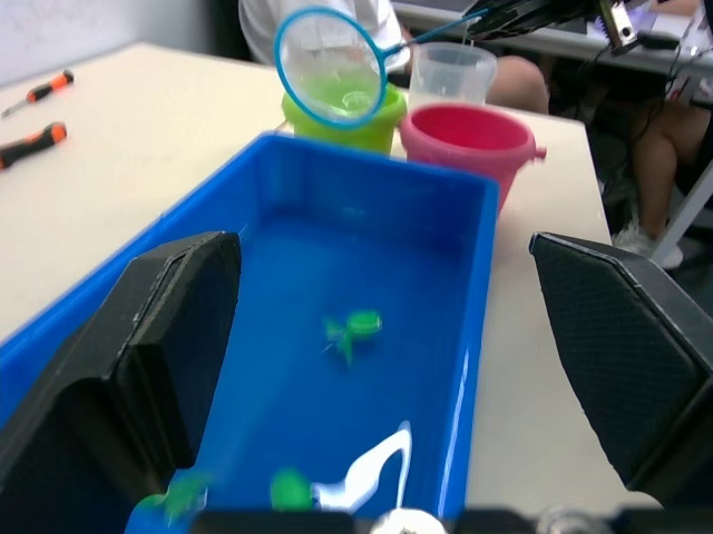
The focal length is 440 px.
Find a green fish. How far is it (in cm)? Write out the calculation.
Location: (362, 323)
Endpoints: (336, 344), (375, 311)
Size in pixels = sqrt((375 - 336)^2 + (344 - 311)^2) = 51 px
Actual size ≈ 3.3 cm
Distance from the camera = focal length * actual size / size in pixels = 440 * 3.3 / 51 = 28.5 cm
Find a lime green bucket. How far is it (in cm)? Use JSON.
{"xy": [382, 132], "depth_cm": 35.3}
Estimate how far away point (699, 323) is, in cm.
5.9
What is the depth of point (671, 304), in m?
0.062
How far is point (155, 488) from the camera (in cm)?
6.6
